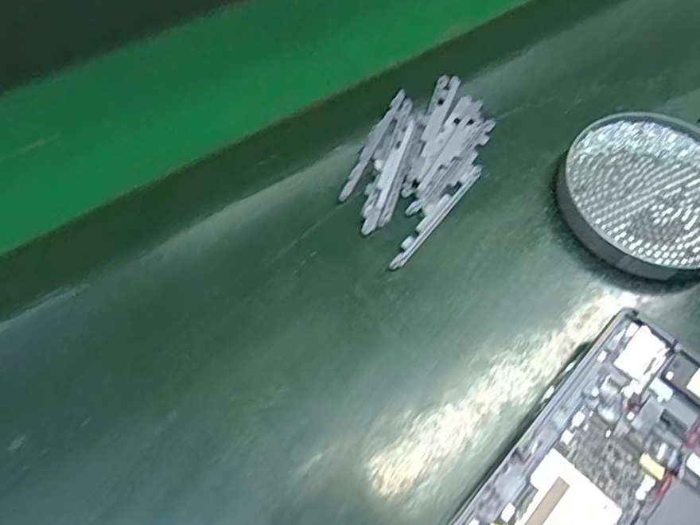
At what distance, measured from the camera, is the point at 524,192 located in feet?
1.197

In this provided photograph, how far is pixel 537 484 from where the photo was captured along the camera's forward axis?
0.256 metres

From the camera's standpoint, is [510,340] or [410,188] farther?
[410,188]

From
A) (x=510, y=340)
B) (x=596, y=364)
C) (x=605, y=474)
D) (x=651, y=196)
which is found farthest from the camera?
(x=651, y=196)

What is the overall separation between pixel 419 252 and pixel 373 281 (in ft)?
0.108

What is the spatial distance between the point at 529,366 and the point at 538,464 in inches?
2.53

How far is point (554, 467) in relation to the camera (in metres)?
0.260

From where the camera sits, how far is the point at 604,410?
27.4 centimetres

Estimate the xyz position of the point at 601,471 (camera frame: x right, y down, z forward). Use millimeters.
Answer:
(118, 98, 261)

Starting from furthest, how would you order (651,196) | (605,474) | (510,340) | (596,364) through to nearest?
(651,196) > (510,340) > (596,364) > (605,474)

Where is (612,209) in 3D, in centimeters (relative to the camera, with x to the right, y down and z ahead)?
(16.5, -3.3, 35.1)

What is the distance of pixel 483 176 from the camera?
0.370 m

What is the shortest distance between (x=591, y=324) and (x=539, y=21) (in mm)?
339

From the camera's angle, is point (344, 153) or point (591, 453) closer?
point (591, 453)

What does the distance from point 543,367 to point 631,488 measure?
0.074 meters

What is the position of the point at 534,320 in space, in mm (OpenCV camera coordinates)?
(107, 34, 325)

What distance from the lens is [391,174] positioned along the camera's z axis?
35.7 cm

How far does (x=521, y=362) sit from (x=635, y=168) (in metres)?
0.159

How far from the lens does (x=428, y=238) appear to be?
0.341 m

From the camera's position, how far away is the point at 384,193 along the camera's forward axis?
35.3cm

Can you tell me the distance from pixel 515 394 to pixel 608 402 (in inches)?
1.85

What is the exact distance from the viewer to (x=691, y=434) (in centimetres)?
27.2

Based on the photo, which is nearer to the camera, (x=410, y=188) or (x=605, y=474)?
(x=605, y=474)
